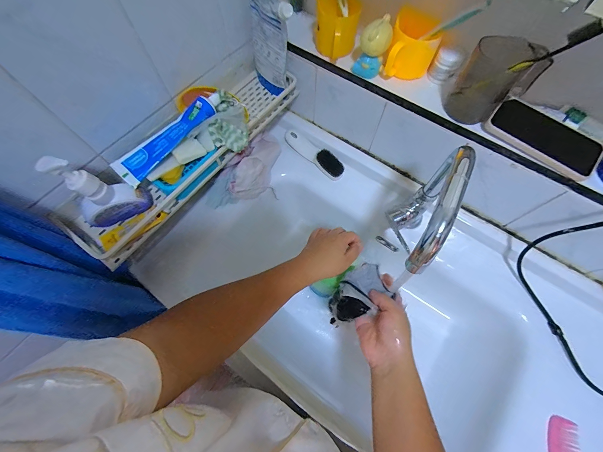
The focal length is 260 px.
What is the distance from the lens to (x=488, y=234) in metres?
0.51

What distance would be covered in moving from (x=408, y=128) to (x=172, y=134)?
41.3 centimetres

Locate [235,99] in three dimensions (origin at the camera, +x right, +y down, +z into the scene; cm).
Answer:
(-11.2, -21.6, 44.2)

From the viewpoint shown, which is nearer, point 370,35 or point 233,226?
point 370,35

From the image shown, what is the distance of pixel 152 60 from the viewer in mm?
396

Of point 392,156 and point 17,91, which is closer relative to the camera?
point 17,91

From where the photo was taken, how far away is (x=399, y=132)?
489mm

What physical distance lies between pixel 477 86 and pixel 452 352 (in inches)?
19.14

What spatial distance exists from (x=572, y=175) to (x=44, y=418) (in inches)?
24.17

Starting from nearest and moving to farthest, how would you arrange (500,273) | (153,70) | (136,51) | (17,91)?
(17,91), (136,51), (153,70), (500,273)

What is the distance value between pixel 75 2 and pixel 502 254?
0.72 m

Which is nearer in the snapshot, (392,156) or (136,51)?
(136,51)

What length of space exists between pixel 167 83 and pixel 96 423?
0.47 meters

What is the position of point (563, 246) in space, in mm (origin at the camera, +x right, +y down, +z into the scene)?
(451, 36, 447)

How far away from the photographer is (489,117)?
392 millimetres

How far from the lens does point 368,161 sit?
57.0 cm

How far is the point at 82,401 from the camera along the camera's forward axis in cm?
18.6

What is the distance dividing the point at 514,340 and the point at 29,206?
799mm

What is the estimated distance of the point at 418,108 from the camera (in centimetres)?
43.2

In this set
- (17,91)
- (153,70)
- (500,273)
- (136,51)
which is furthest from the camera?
(500,273)

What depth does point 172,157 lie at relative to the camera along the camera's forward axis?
0.43 meters

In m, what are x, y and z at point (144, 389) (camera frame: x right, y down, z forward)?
(-0.138, 0.144, 0.227)

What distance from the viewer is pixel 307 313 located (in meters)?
0.60
